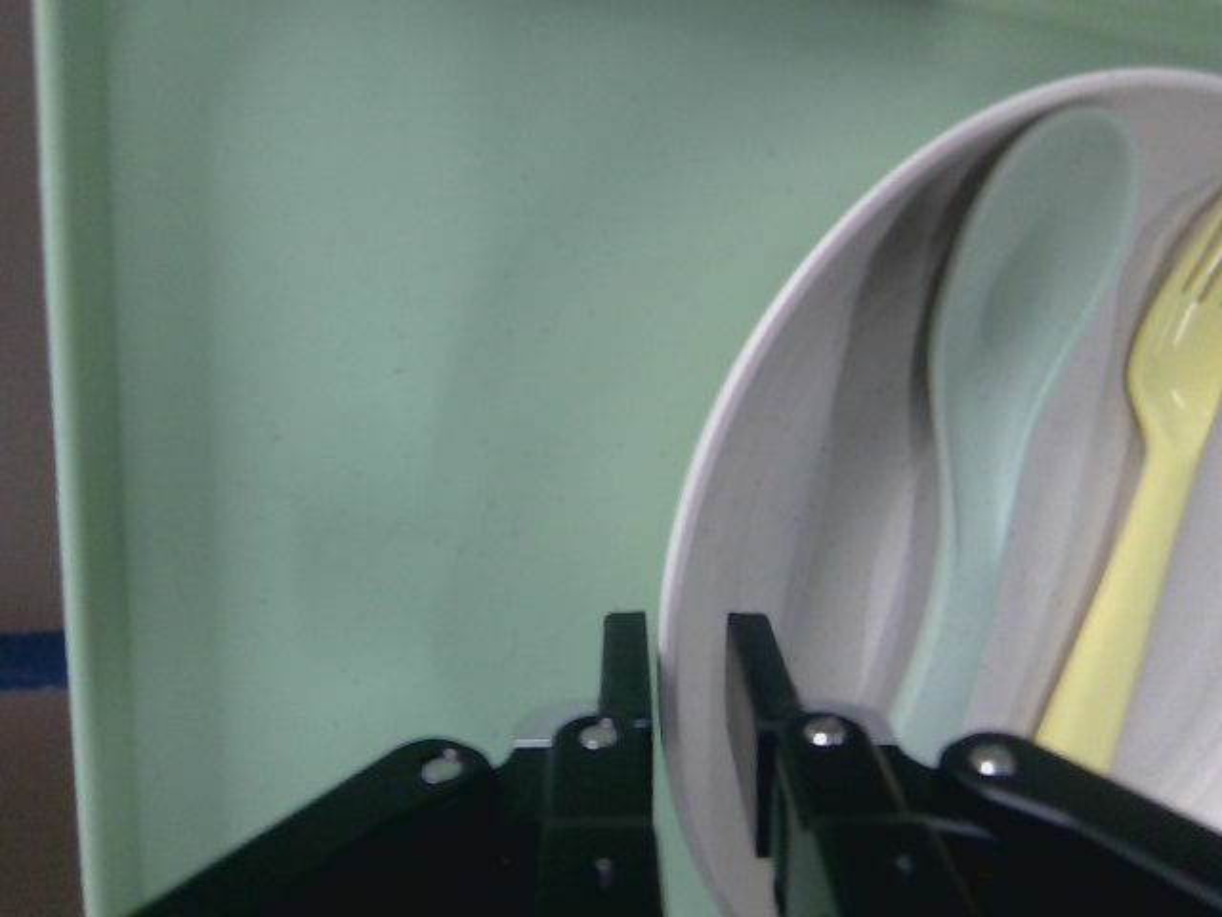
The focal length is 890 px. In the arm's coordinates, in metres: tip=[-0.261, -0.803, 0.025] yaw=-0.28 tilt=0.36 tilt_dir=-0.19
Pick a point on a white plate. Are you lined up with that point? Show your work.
White plate: pixel (808, 507)
Spot straight below the gripper: (691, 672)
Offset right in the picture ≈ 0.025 m
Offset up in the picture ≈ 0.027 m
Picture right, in the arm's axes = (cos(yaw), sin(yaw)) = (cos(-0.28), sin(-0.28)) = (0.961, -0.276)
Picture up, in the arm's axes = (-sin(yaw), cos(yaw)) = (0.276, 0.961)
Move = offset right × picture right + offset up × picture up = 0.025 × (0.961, -0.276) + 0.027 × (0.276, 0.961) = (0.031, 0.019) m
Goal = tip + move = (-0.261, -0.803) + (0.031, 0.019) = (-0.230, -0.784) m
Length of the move = √(0.031² + 0.019²) = 0.036 m
Lined up (within 0.02 m)? 0.036 ≥ 0.02, so no
